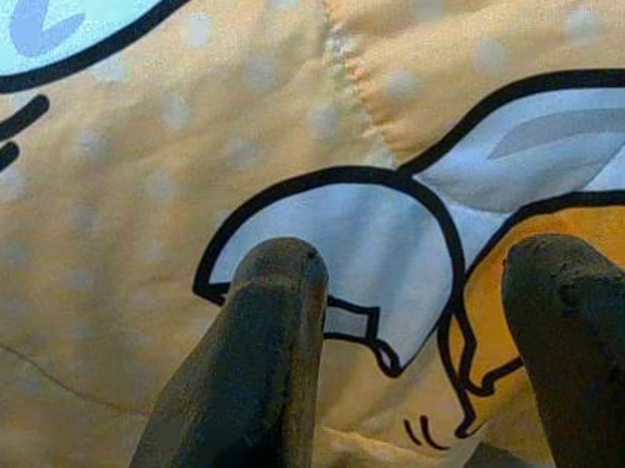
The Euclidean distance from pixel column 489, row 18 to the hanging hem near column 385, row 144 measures 0.054 m.
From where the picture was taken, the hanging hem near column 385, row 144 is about 0.209 m away.
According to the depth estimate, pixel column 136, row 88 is 0.207 m from the camera.
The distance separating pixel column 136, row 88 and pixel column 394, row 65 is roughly 0.087 m.
